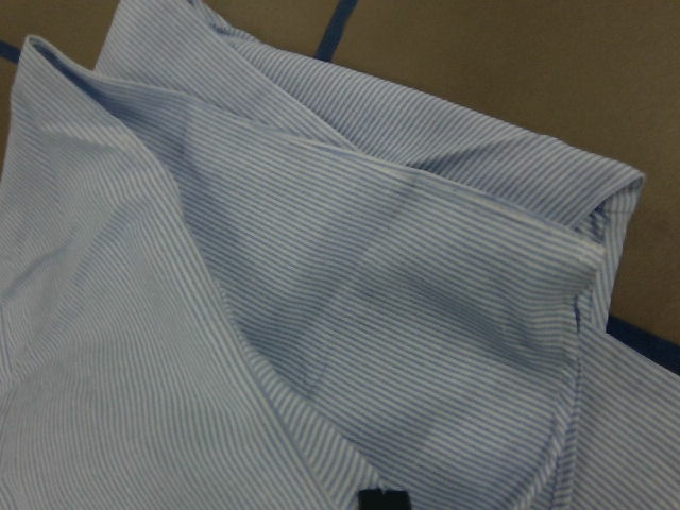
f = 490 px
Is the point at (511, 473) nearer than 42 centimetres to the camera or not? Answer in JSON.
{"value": true}
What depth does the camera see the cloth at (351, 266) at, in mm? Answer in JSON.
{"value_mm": 209}
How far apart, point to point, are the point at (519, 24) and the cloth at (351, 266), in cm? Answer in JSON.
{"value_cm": 12.7}
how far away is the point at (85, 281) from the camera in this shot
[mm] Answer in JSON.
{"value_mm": 231}
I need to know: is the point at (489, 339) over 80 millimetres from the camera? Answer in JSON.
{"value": true}
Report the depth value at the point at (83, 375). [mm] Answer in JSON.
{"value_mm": 221}
